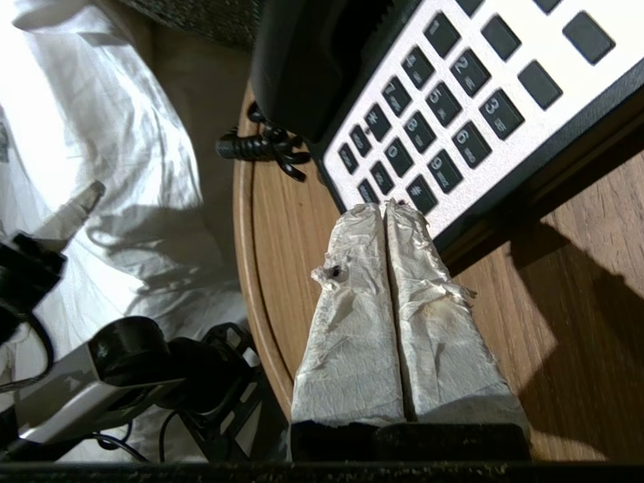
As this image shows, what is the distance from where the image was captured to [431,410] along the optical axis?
0.070 meters

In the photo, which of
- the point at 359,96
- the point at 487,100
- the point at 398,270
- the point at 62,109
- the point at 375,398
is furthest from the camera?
the point at 62,109

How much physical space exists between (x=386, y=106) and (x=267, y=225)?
16.1 cm

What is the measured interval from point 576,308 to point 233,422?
0.474m

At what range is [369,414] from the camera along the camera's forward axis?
6.9 centimetres

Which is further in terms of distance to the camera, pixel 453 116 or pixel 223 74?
pixel 223 74

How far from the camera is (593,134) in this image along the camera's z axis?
0.124m

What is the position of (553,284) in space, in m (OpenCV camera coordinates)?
(0.095, 0.018, 0.172)

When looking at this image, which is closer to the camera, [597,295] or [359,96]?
[597,295]

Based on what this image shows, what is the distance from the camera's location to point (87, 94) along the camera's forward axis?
0.433 m

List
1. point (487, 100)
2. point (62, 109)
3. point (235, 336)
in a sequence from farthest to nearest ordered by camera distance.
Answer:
point (235, 336)
point (62, 109)
point (487, 100)

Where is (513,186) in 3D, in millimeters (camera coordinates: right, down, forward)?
(64, -18, 141)

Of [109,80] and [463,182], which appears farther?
[109,80]

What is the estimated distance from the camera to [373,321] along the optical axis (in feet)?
0.271

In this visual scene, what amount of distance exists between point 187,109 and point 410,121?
370mm

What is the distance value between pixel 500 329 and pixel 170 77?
1.369 feet

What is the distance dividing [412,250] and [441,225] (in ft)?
0.244

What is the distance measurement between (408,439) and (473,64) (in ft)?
0.423

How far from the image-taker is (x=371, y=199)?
199 mm

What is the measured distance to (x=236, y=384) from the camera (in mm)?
548

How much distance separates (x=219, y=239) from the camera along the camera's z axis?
1.849 ft

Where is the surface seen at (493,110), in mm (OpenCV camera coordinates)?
(58, -44, 142)

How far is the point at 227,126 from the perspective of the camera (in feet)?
1.719
